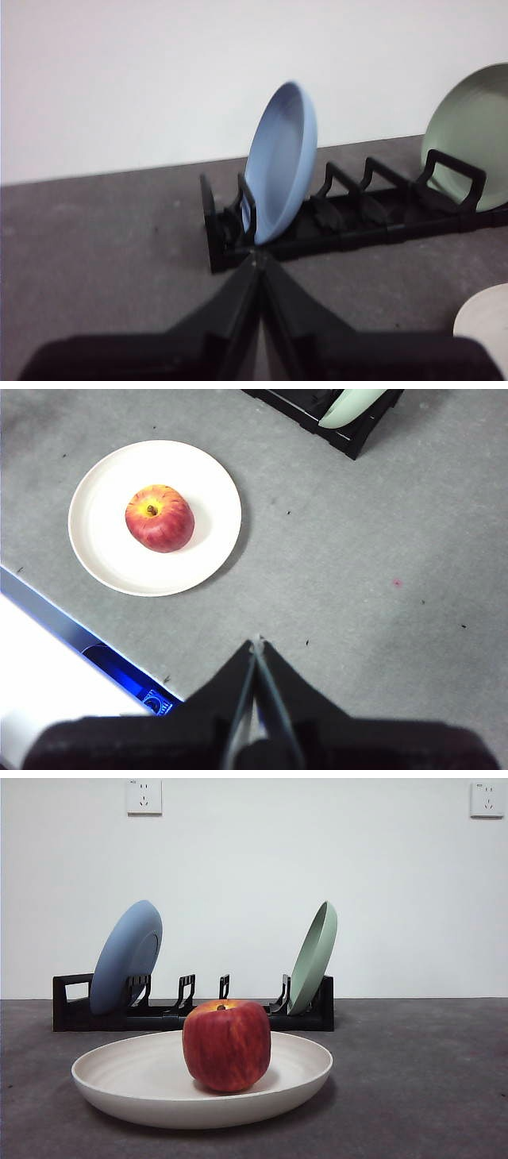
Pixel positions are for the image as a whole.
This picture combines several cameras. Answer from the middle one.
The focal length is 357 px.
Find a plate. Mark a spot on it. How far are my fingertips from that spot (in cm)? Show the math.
Where the fingertips would meet: pixel (259, 647), depth ≈ 13.4 cm
Plate: pixel (103, 559), depth ≈ 41.7 cm
Forward = object depth - fingertip depth = 41.7 - 13.4 = 28.3 cm
Right of the fingertips ≈ -18.2 cm
Down from the fingertips ≈ -4.7 cm
Distance = √(forward² + right² + down²) = √(28.3² + (-18.2)² + (-4.7)²) = 34.0 cm
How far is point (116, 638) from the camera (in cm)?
40.5
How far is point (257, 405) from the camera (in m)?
0.50
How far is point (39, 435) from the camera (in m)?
0.47
